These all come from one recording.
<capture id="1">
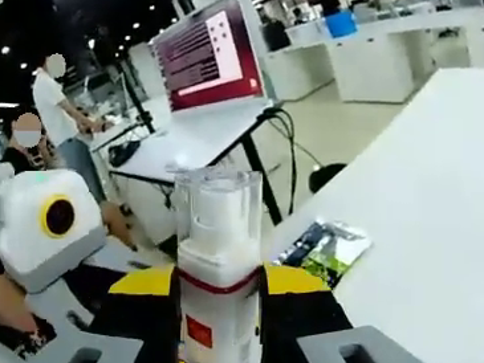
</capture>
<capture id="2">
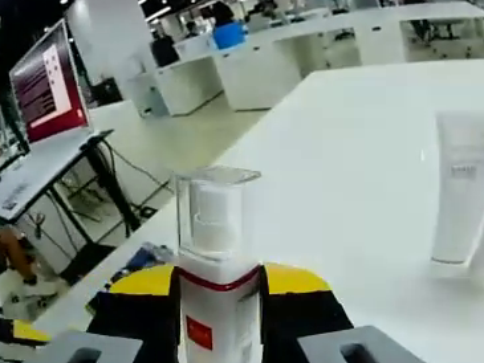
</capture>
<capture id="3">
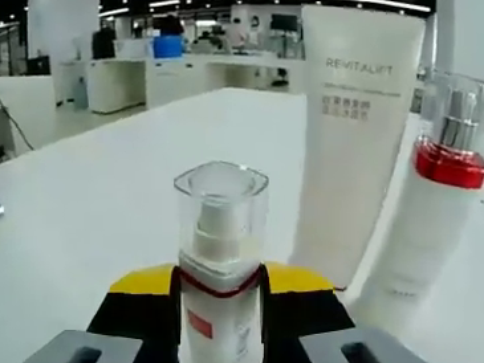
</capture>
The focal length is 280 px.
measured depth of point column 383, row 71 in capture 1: 235 cm
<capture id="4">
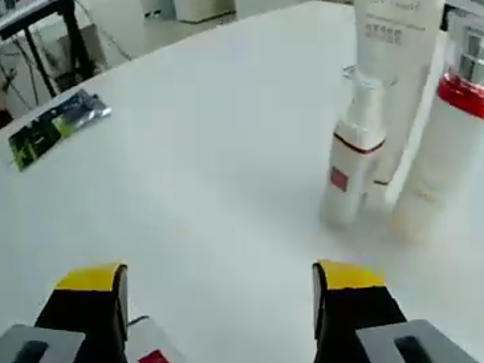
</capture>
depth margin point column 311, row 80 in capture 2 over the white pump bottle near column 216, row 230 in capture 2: 87 cm
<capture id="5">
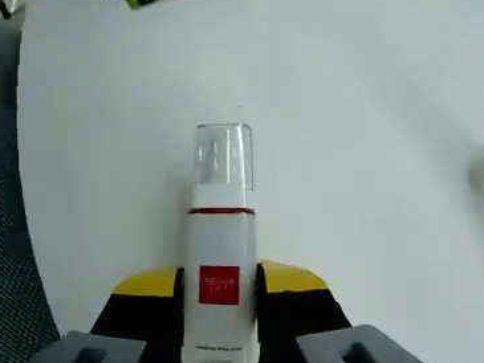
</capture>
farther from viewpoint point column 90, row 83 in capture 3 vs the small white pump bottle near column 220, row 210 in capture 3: point column 90, row 83 in capture 3
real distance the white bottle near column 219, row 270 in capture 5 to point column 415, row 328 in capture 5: 15 cm
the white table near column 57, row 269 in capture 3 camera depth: 19 cm
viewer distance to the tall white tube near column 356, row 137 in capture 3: 12 cm
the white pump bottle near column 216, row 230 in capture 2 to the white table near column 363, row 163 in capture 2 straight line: 44 cm
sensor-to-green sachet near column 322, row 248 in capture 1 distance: 42 cm
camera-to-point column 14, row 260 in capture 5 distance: 13 cm
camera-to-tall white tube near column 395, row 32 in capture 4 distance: 13 cm
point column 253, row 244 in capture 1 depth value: 10 cm
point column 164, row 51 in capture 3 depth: 268 cm
